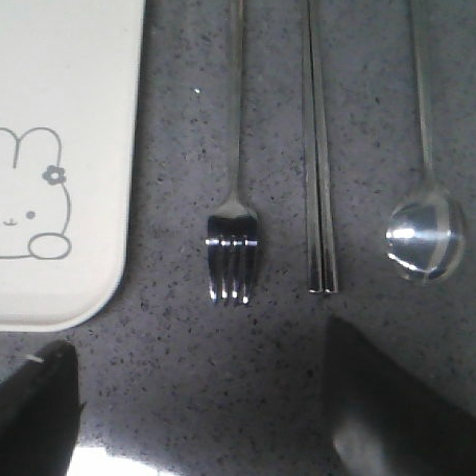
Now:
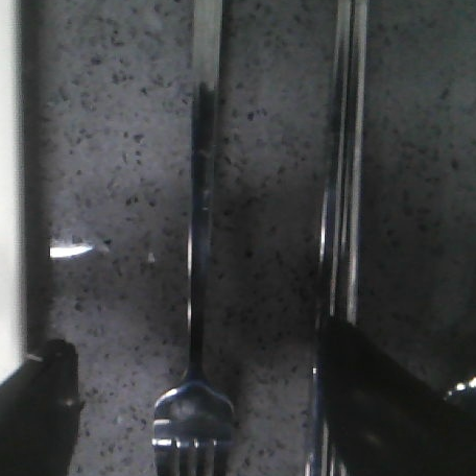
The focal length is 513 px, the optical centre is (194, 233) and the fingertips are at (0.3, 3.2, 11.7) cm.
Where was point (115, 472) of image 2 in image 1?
[178, 286]
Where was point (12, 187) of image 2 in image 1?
[130, 100]
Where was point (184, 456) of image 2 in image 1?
[226, 252]
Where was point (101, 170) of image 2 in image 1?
[177, 106]
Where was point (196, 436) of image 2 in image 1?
[235, 236]
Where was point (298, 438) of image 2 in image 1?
[301, 261]
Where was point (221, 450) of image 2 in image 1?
[250, 249]
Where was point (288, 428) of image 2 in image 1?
[294, 254]
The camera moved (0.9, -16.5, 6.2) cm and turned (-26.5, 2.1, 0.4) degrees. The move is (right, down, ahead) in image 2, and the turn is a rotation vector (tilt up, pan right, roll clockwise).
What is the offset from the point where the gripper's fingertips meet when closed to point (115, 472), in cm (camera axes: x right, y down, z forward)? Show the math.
Match in image 1: (178, 286)
Lens distortion: small
Corrected for the turn = (178, 286) rotated by (26.5, -2.1, -0.4) degrees = (157, 40)
Disparity in y = 40 - 472 = -432 px
Pixels from centre = 40 - 233 = -193 px
Depth = (focal length × move down - pixels from centre × move ahead) / disparity = (513 × (-16.5) - (-193) × 6.2) / (-432) = (-8464.5 - (-1196.6)) / (-432) = -7267.9 / (-432) = 16.8 cm
Right of the camera = (x - centre x) × depth / focal length = (115 - 194) × 16.8 / 513 = -2.6 cm
Down from the camera = (y - centre y) × depth / focal length = (472 - 233) × 16.8 / 513 = 7.8 cm
Offset = (right, down, depth) - fingertips = (-2.6, 7.8, 16.8) - (0.3, 3.2, 11.7) = (-2.9, 4.6, 5.1) cm
If I closed now, would that point be between the fingertips? no
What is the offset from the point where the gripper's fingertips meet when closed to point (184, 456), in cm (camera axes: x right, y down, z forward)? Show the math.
Match in image 1: (226, 252)
Lens distortion: small
Corrected for the turn = (226, 252) rotated by (26.5, -2.1, -0.4) degrees = (208, 0)
Disparity in y = 0 - 456 = -456 px
Pixels from centre = 0 - 233 = -233 px
Depth = (focal length × move down - pixels from centre × move ahead) / disparity = (513 × (-16.5) - (-233) × 6.2) / (-456) = (-8464.5 - (-1444.6)) / (-456) = -7019.9 / (-456) = 15.4 cm
Right of the camera = (x - centre x) × depth / focal length = (184 - 194) × 15.4 / 513 = -0.3 cm
Down from the camera = (y - centre y) × depth / focal length = (456 - 233) × 15.4 / 513 = 6.7 cm
Offset = (right, down, depth) - fingertips = (-0.3, 6.7, 15.4) - (0.3, 3.2, 11.7) = (-0.6, 3.5, 3.7) cm
If I closed now, would that point be between the fingertips? no
